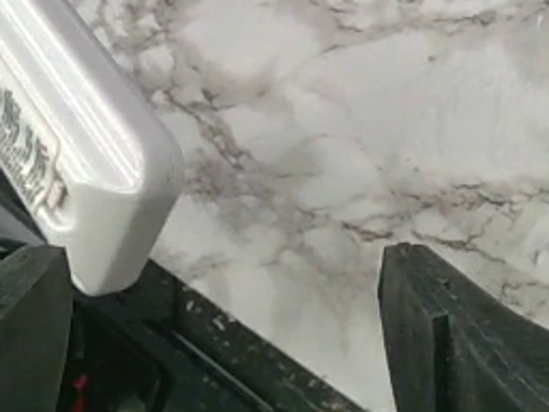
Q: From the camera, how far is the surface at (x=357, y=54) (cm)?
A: 40.4cm
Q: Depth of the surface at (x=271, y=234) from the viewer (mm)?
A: 423mm
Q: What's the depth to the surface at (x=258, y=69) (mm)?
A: 460mm
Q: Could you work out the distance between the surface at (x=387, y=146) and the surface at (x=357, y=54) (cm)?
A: 5.5cm
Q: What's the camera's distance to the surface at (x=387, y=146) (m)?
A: 0.377m
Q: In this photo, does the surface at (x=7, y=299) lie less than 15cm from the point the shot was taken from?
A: Yep
